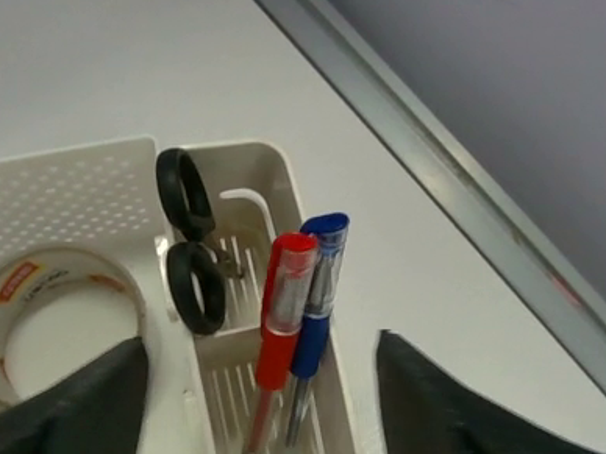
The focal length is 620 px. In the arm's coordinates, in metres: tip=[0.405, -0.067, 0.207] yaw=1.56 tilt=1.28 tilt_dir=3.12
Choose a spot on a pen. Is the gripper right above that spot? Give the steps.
Pen: pixel (330, 228)
Where the gripper would land: (262, 396)
Offset right in the image: about 0.018 m
Offset up in the image: about 0.034 m
Image right, in the arm's axes = (cos(yaw), sin(yaw)) = (cos(1.56), sin(1.56)) = (0.011, 1.000)
Image up, in the arm's axes = (-sin(yaw), cos(yaw)) = (-1.000, 0.011)
Move = offset right * image right + offset up * image up = 0.018 * (0.011, 1.000) + 0.034 * (-1.000, 0.011) = (-0.034, 0.018) m
Target = tip + move = (0.405, -0.067) + (-0.034, 0.018) = (0.371, -0.049) m
Length of the move = sqrt((-0.034)^2 + 0.018^2) = 0.038 m
Lined up (within 0.02 m)? 0.038 >= 0.02, so no
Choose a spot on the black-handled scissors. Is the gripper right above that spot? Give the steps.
Black-handled scissors: pixel (183, 197)
Where the gripper would land: (262, 396)
Offset right in the image: about -0.026 m
Offset up in the image: about 0.059 m
Image right, in the arm's axes = (cos(yaw), sin(yaw)) = (cos(1.56), sin(1.56)) = (0.011, 1.000)
Image up, in the arm's axes = (-sin(yaw), cos(yaw)) = (-1.000, 0.011)
Move = offset right * image right + offset up * image up = -0.026 * (0.011, 1.000) + 0.059 * (-1.000, 0.011) = (-0.059, -0.025) m
Target = tip + move = (0.405, -0.067) + (-0.059, -0.025) = (0.346, -0.092) m
Length of the move = sqrt((-0.059)^2 + (-0.025)^2) = 0.064 m
Lined up (within 0.02 m)? 0.064 >= 0.02, so no
